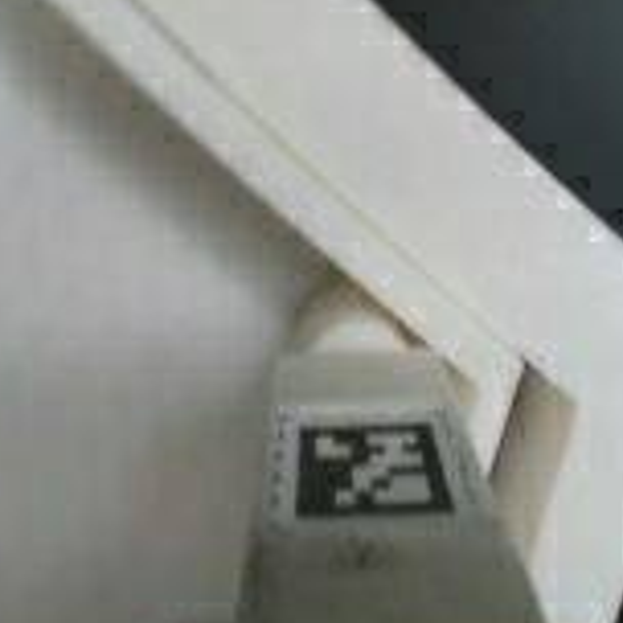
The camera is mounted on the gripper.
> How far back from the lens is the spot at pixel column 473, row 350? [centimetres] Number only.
12.7
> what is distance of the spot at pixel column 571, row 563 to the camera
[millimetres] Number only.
131
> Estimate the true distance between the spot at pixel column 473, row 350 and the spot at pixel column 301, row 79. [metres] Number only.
0.045
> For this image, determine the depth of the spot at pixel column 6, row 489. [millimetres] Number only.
157
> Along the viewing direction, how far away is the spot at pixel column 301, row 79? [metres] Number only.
0.121
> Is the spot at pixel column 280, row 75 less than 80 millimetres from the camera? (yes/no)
no
